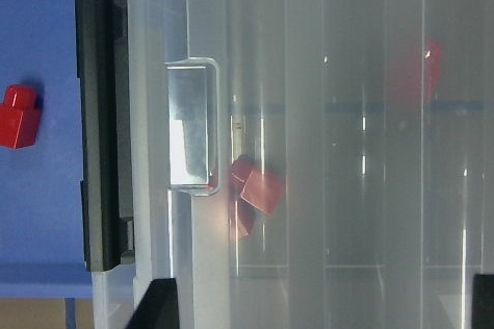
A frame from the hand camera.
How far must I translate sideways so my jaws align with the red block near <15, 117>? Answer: Probably 26.4 cm left.
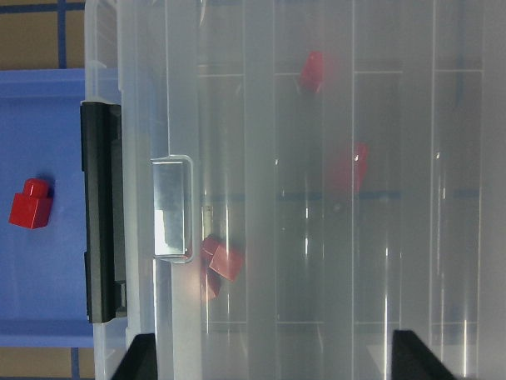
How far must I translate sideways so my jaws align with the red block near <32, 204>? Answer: Probably 26.1 cm left.
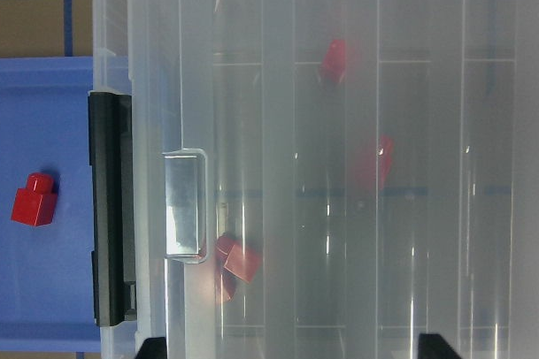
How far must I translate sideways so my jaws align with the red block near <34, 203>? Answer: Probably 26.1 cm left.
